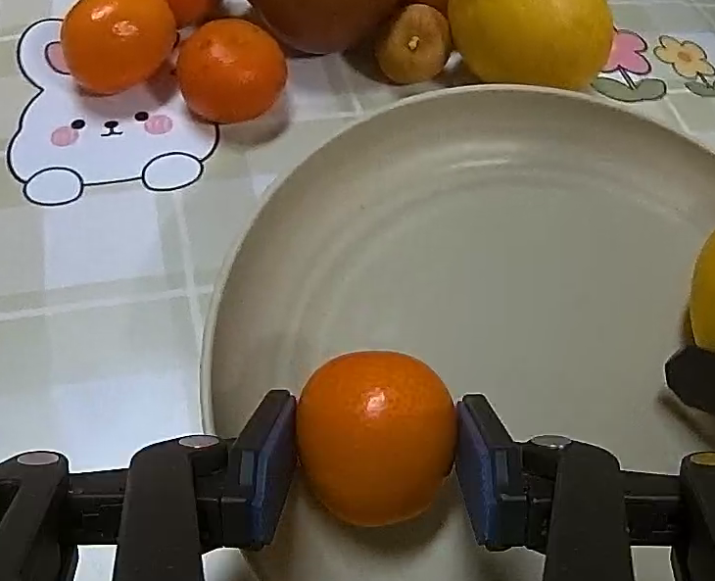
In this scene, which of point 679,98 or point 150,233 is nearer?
point 150,233

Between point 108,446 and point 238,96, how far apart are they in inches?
4.44

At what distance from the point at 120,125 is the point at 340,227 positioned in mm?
88

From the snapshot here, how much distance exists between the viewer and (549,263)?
0.687ft

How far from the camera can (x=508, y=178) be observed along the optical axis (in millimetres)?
223

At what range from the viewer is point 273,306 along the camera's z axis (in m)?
0.18

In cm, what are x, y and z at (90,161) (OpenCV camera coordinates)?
(-8.6, -4.0, 22.2)

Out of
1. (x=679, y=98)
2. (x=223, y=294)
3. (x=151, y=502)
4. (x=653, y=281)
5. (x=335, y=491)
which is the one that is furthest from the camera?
(x=679, y=98)

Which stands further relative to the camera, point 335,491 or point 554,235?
point 554,235

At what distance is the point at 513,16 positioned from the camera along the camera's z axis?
21.9 centimetres

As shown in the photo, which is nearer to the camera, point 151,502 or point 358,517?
point 151,502

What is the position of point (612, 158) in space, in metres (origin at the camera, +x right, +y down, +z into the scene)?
(0.083, -0.042, 0.225)

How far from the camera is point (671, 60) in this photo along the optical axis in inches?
11.49

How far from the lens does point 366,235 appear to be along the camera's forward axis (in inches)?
8.05

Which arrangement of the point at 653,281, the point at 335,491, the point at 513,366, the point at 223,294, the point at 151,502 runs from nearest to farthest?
the point at 151,502 → the point at 335,491 → the point at 223,294 → the point at 513,366 → the point at 653,281

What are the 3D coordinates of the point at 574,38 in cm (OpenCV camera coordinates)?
(7.2, -8.3, 22.5)

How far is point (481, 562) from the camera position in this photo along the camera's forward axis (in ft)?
0.52

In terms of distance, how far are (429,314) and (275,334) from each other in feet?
0.14

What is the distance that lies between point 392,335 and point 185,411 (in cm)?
5.7

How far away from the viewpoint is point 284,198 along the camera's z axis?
0.19 meters

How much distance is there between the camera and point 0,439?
170 millimetres

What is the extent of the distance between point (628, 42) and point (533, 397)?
188 millimetres

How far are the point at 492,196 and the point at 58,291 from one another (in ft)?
0.43
